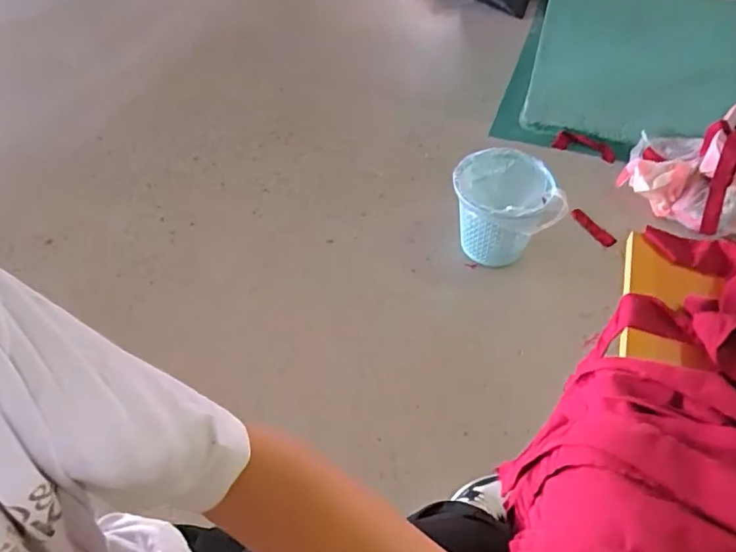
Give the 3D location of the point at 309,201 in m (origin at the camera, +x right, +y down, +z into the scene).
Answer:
(-0.187, -0.240, 1.655)

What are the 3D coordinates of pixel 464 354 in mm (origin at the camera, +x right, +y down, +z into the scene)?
(248, 202, 1324)

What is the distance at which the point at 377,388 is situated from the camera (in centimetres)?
133.3

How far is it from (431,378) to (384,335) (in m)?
0.172

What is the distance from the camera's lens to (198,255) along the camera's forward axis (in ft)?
5.144

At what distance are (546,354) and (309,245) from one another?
73.8cm

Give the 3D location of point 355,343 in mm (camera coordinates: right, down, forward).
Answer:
(-33, 183, 1398)

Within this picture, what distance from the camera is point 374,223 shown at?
5.440ft

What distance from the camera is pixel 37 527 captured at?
0.275 meters

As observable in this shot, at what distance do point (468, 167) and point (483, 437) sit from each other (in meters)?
0.716

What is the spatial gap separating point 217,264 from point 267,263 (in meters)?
0.167

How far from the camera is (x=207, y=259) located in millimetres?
1558

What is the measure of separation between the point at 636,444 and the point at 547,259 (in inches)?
40.18

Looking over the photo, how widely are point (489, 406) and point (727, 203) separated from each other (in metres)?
0.885

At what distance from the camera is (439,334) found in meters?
1.358

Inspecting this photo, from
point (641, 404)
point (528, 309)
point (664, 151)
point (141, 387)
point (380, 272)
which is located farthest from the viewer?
point (664, 151)

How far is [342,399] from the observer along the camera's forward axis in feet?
4.400

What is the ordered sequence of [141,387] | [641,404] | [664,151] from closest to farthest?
[141,387]
[641,404]
[664,151]

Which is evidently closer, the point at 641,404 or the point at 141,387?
the point at 141,387

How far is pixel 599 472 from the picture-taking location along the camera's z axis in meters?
0.421

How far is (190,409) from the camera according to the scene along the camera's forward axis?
31.7 cm
